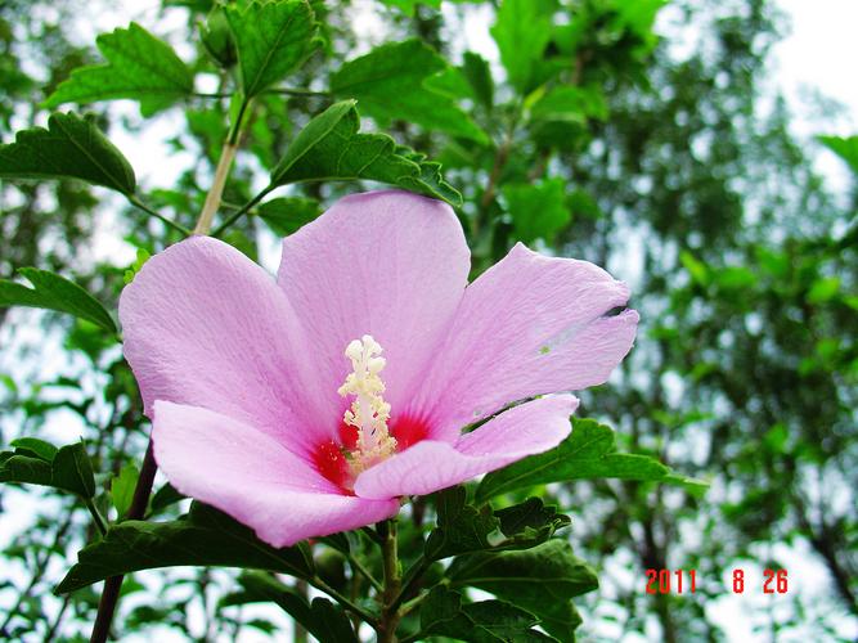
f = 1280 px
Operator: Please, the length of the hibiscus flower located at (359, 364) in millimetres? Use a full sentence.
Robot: Tip to tip, the hibiscus flower located at (359, 364) measures about 91 mm.
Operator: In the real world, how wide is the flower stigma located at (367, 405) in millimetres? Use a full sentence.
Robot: The span of the flower stigma located at (367, 405) from edge to edge is 8 mm.
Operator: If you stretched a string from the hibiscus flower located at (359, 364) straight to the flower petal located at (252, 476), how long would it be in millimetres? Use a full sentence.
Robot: The 3D distance between the hibiscus flower located at (359, 364) and the flower petal located at (252, 476) comes to 40 mm.
